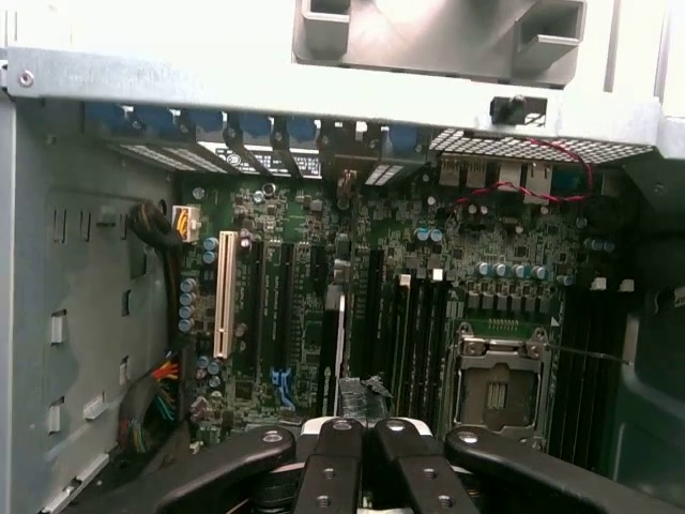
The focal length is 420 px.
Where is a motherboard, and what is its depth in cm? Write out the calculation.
Pixel: (414, 289)
Opposite edges: (180, 301), (563, 301)
Size in the image = 563 − 180 = 383 px
Actual size ≈ 27.1 cm
Depth = focal length × actual size / size in the image = 420 × 27.1 / 383 = 29.7 cm
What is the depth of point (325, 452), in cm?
9.4
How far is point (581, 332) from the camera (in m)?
0.30
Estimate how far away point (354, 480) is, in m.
0.08
